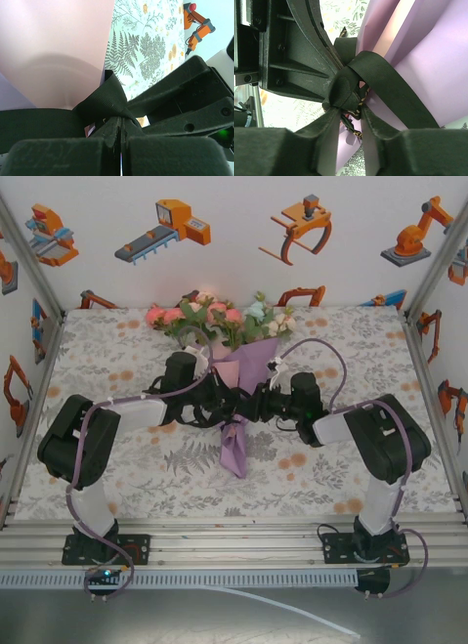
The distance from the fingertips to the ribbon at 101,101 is 1.4 inches.
